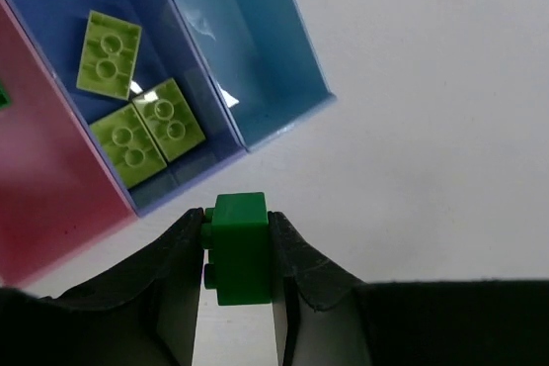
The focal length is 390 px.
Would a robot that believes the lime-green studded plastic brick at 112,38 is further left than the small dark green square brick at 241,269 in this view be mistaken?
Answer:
No
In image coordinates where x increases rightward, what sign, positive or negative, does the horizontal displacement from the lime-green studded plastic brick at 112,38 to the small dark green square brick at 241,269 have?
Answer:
Positive
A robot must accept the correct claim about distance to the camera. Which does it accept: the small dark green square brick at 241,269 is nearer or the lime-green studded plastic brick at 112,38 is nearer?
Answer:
The small dark green square brick is nearer
